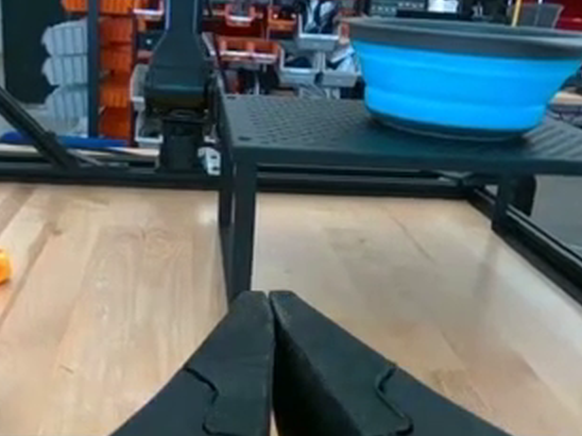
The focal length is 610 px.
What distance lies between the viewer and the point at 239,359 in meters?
0.08

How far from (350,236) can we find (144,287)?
0.856 ft

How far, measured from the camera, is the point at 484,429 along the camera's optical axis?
2.52 inches

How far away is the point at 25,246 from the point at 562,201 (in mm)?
3707

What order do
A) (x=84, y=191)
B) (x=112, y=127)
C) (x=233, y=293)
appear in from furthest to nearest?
(x=112, y=127) → (x=84, y=191) → (x=233, y=293)

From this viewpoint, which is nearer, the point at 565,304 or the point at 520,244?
the point at 565,304

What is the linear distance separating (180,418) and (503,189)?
2.387 feet

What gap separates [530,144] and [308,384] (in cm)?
50.2

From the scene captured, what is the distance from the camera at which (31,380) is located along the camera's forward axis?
39.0 centimetres

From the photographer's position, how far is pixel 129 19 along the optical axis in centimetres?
306.1

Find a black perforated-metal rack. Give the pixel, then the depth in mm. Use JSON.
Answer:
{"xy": [424, 144], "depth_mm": 496}

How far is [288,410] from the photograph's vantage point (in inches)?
3.41

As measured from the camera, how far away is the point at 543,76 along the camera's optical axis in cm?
49.5

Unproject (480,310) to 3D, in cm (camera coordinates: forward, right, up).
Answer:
(56.3, 16.3, -8.1)

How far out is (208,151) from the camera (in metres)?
0.80

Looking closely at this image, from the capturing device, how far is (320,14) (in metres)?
2.56

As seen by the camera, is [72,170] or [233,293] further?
[72,170]

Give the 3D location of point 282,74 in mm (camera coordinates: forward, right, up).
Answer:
(2593, -45, 605)
